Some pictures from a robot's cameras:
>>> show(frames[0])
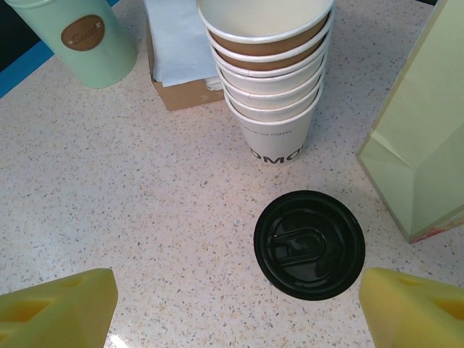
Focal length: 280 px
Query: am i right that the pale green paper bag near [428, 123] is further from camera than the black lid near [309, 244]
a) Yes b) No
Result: b
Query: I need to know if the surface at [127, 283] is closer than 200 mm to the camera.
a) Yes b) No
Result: b
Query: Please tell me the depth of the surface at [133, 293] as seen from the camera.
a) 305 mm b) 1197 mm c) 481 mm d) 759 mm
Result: a
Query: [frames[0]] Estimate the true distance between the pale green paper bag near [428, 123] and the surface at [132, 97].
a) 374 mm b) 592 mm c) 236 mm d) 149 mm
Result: a
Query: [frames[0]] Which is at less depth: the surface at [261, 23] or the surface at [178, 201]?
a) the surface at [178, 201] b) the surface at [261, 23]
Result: b
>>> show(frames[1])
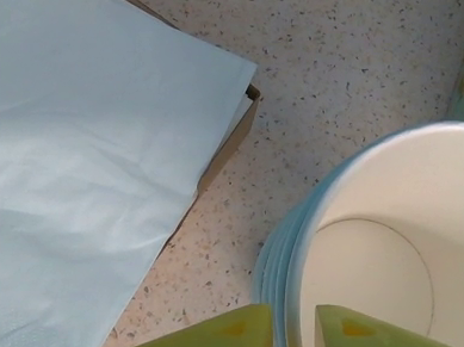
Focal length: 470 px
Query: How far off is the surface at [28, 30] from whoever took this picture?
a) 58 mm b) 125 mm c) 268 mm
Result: c
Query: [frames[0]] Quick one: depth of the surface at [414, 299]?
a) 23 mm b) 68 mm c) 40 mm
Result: b
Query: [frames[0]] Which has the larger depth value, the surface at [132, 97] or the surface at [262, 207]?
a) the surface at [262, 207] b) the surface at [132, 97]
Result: b
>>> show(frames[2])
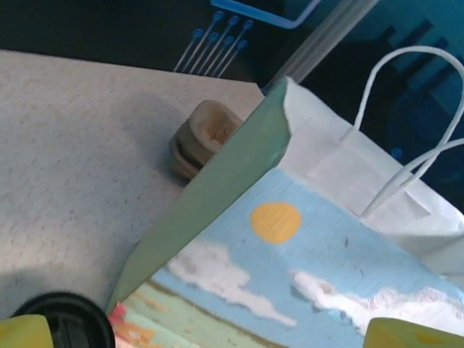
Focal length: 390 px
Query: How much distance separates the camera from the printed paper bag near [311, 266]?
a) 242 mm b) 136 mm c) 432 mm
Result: a
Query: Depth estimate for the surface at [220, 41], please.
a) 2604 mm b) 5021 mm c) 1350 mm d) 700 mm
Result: d
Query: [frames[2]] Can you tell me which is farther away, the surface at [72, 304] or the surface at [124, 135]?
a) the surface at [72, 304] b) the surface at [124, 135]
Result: b
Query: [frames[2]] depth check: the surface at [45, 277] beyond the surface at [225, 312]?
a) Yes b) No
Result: a
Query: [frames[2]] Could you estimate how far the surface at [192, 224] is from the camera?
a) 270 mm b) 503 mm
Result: a
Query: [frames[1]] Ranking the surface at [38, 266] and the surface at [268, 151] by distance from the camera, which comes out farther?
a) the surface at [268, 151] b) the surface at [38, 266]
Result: a
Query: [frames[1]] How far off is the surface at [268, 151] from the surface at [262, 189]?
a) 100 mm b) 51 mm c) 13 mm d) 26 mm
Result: d
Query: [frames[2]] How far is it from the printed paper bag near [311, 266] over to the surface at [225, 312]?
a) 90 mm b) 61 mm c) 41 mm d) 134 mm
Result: a
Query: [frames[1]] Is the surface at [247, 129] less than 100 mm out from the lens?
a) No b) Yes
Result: a
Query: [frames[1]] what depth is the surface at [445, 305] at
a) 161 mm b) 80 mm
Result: a
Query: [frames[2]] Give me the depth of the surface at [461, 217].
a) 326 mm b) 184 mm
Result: a
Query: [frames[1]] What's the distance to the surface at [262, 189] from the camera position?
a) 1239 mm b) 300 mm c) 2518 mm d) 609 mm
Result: b
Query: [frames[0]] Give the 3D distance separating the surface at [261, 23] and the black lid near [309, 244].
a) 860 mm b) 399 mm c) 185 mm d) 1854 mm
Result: c
